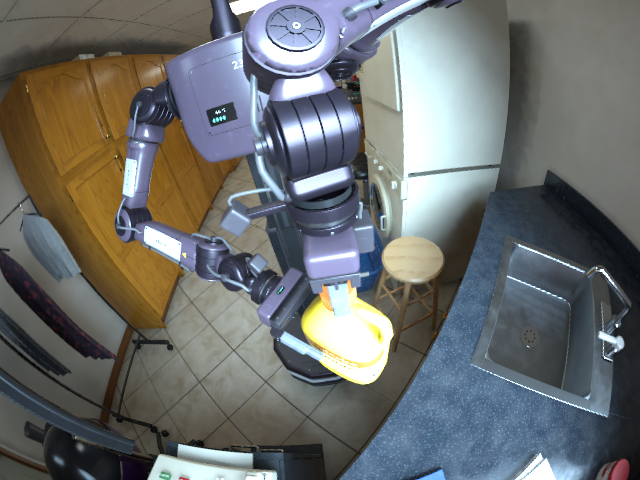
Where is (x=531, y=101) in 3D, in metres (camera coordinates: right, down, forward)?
(1.074, -0.703, 0.776)

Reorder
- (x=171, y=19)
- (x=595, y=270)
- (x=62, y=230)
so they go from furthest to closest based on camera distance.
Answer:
(x=171, y=19), (x=62, y=230), (x=595, y=270)

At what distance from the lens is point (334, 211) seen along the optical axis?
199 mm

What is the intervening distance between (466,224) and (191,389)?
2.029 m

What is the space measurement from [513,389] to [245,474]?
2.037ft

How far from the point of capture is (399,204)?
121.1 cm

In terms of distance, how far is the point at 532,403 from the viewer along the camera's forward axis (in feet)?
0.966

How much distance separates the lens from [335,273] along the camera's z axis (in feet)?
0.703

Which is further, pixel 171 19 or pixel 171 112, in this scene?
pixel 171 19

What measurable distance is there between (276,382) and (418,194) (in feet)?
4.309

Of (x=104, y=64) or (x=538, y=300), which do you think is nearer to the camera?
(x=538, y=300)

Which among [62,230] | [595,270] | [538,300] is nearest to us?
[595,270]

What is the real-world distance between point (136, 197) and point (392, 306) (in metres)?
1.545

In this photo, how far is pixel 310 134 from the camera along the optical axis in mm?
156

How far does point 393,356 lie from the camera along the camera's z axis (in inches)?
51.27

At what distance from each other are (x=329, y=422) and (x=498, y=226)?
1.226 meters

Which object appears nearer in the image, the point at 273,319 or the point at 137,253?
the point at 273,319

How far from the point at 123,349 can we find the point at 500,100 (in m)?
3.062

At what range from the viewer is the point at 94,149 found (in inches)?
41.89

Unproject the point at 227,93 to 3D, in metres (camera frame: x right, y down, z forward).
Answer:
(-0.186, -0.294, 0.410)

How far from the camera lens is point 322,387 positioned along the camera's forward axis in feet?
4.034

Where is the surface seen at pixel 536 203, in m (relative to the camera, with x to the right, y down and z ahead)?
(0.939, -0.158, 0.769)

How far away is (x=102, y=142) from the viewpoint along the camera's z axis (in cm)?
113.6
